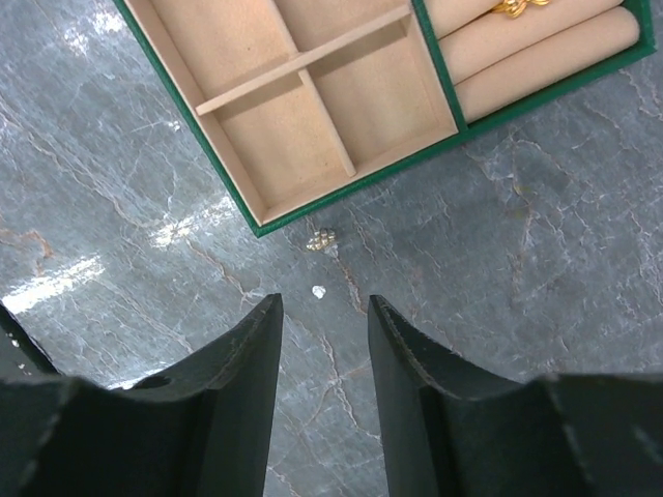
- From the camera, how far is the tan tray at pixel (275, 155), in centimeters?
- It's 16.7cm away.
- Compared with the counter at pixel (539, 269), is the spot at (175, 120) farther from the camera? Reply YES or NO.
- NO
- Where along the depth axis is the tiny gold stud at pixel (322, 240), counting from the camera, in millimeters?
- 180mm.
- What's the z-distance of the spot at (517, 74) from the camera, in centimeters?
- Approximately 14.1cm.
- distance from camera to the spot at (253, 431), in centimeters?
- Its depth is about 9.2cm.
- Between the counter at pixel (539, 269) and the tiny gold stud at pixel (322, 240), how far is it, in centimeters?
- 10.6cm or so.
